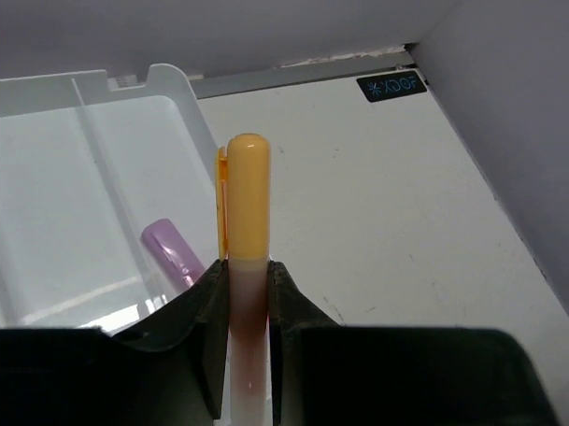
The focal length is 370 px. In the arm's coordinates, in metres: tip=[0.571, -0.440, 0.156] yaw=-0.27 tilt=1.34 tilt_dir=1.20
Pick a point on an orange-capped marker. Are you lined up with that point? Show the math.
Orange-capped marker: pixel (248, 210)
Spot straight below the gripper: (249, 269)
Gap right in the image ≈ -0.013 m
Gap up in the image ≈ 0.007 m
Image right, in the arm's axes = (cos(yaw), sin(yaw)) = (cos(-0.27), sin(-0.27)) = (0.964, -0.267)
Image up, in the arm's axes = (-sin(yaw), cos(yaw)) = (0.267, 0.964)
Move = gap right × image right + gap up × image up = -0.013 × (0.964, -0.267) + 0.007 × (0.267, 0.964) = (-0.011, 0.010) m
Goal = tip + move = (0.571, -0.440) + (-0.011, 0.010) = (0.560, -0.430) m
Length of the move = √((-0.011)² + 0.010²) = 0.015 m
Lined up (within 0.02 m)? 0.015 < 0.02, so yes
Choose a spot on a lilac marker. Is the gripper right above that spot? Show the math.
Lilac marker: pixel (172, 250)
Spot straight below the gripper: (249, 269)
Gap right in the image ≈ -0.017 m
Gap up in the image ≈ 0.047 m
Image right, in the arm's axes = (cos(yaw), sin(yaw)) = (cos(-0.27), sin(-0.27)) = (0.964, -0.267)
Image up, in the arm's axes = (-sin(yaw), cos(yaw)) = (0.267, 0.964)
Move = gap right × image right + gap up × image up = -0.017 × (0.964, -0.267) + 0.047 × (0.267, 0.964) = (-0.004, 0.050) m
Goal = tip + move = (0.571, -0.440) + (-0.004, 0.050) = (0.567, -0.390) m
Length of the move = √((-0.004)² + 0.050²) = 0.050 m
Lined up (within 0.02 m)? 0.050 ≥ 0.02, so no
